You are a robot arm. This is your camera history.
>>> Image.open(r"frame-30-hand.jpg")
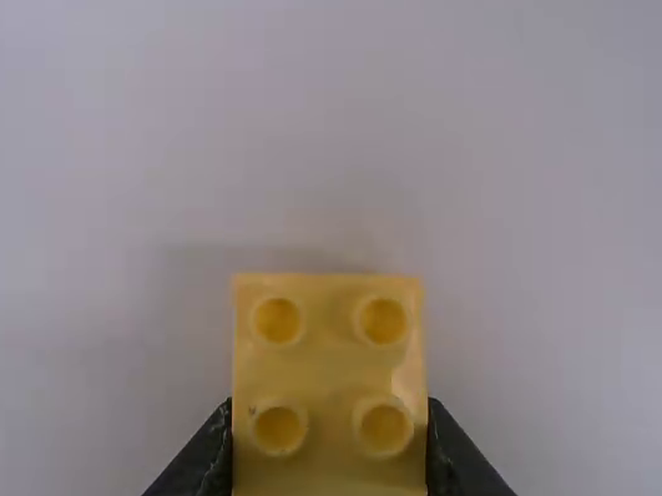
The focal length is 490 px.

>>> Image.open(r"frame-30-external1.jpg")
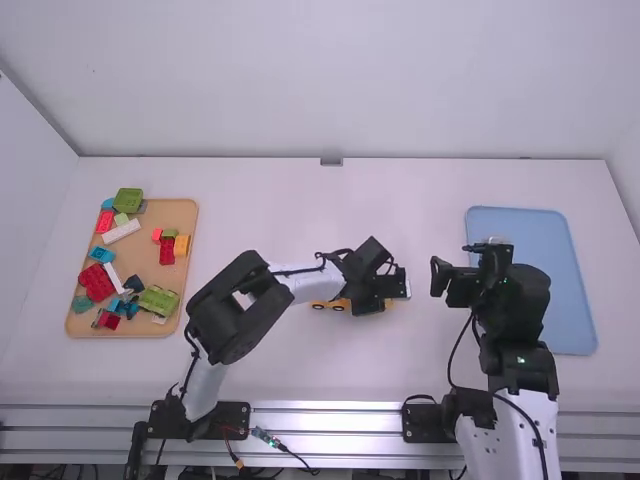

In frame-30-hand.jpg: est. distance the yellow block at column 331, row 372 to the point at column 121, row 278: 5.3 centimetres.
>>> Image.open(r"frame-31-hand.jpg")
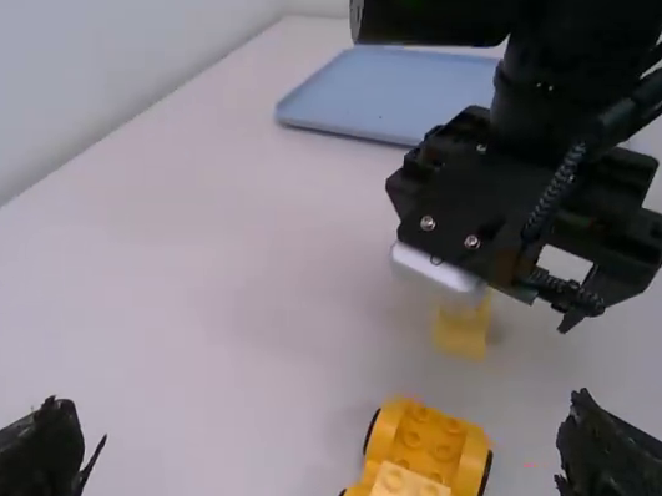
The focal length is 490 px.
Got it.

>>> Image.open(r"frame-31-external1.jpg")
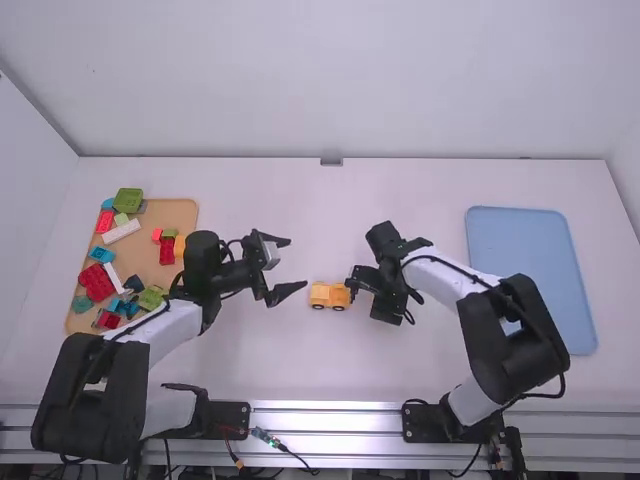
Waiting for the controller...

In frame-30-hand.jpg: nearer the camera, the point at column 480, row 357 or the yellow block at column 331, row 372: The yellow block at column 331, row 372.
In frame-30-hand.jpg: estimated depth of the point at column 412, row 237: 10.5 centimetres.
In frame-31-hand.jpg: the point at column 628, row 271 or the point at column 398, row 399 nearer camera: The point at column 628, row 271.
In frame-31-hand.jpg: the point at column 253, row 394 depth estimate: 29.2 centimetres.
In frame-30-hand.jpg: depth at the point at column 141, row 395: 10.1 centimetres.
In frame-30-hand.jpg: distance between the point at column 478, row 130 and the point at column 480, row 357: 4.9 centimetres.
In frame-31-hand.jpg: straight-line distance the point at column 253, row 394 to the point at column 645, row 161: 24.4 centimetres.
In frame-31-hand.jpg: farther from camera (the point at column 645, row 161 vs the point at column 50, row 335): The point at column 50, row 335.
